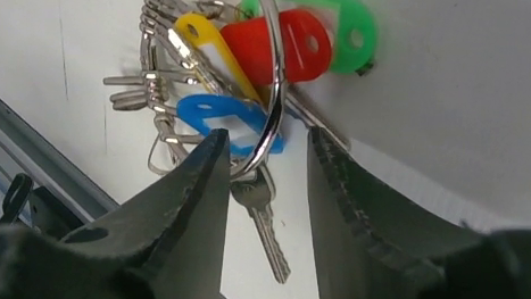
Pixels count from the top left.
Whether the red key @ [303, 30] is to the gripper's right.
yes
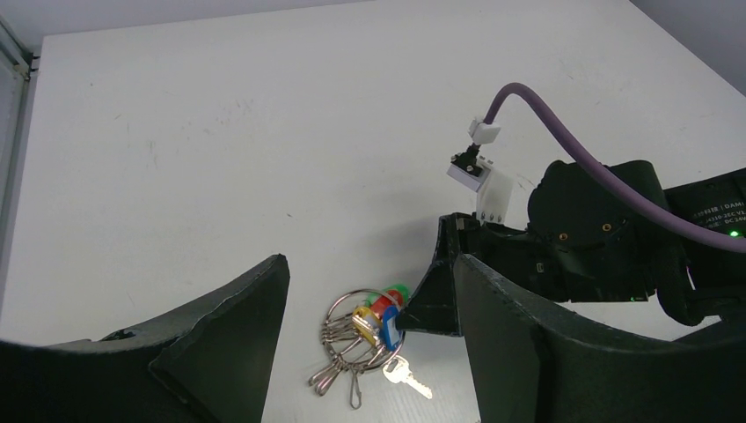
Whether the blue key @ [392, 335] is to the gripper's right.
yes
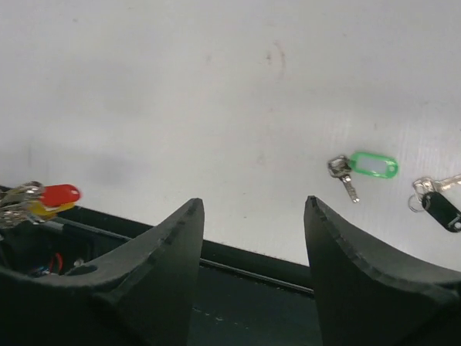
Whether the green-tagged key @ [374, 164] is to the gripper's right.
yes
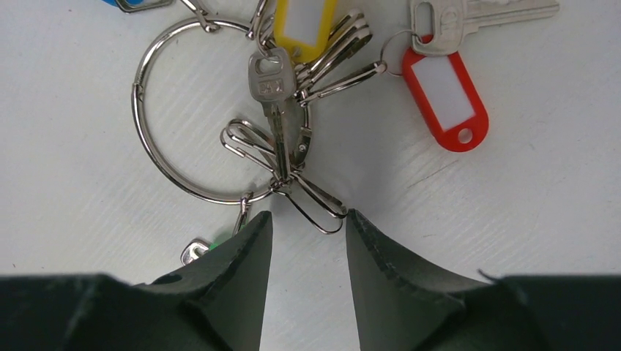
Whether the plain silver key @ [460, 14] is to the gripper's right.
yes
